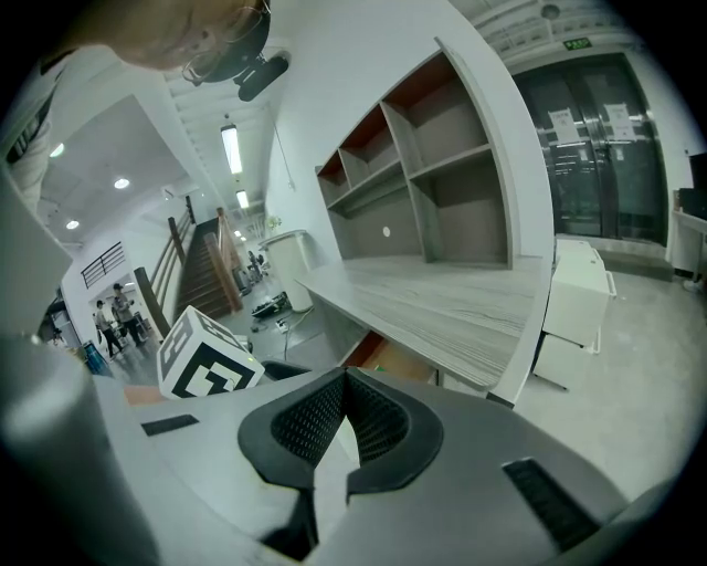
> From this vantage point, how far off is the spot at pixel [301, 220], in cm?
181.2 cm
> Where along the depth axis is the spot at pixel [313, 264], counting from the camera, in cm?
204.1 cm
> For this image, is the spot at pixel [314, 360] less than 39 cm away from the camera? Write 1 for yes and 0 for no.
0
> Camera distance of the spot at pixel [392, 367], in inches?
13.3 in
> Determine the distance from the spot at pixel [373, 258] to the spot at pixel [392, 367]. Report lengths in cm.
60.0 cm
